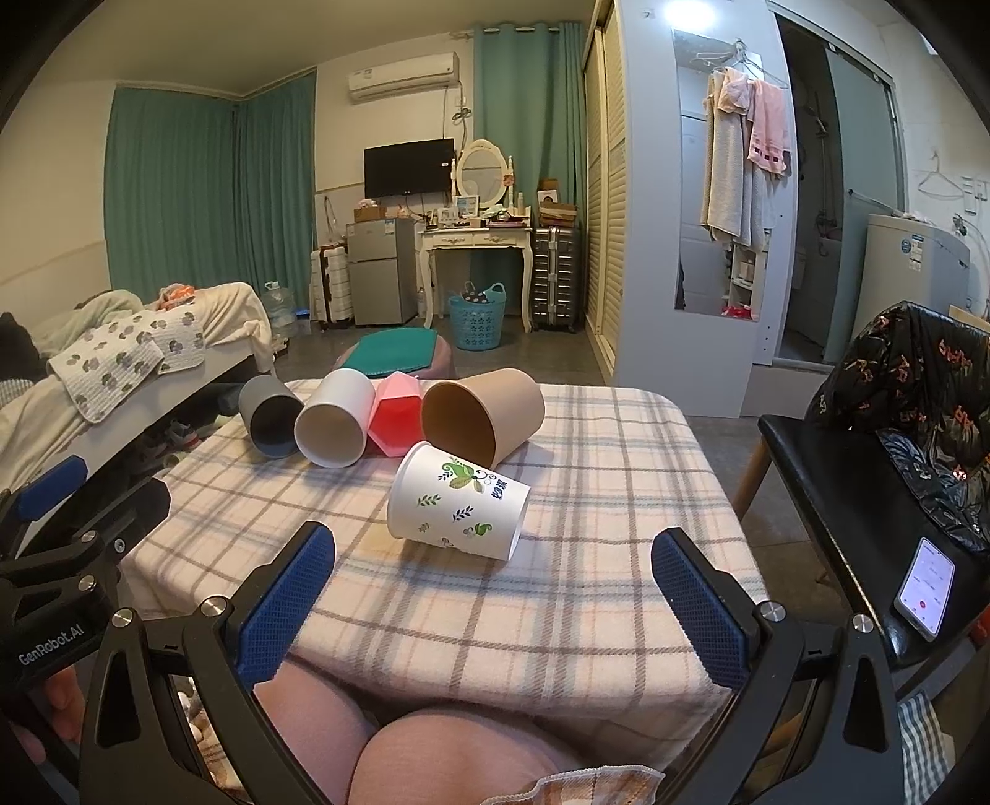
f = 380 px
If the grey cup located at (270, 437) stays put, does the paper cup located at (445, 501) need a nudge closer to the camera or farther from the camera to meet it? Farther
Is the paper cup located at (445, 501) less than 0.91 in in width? No
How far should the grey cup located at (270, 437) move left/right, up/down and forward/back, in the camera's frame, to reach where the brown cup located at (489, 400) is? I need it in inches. 9.6 in to the right; 1.4 in up; 2.7 in back
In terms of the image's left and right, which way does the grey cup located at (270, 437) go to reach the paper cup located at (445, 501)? Right
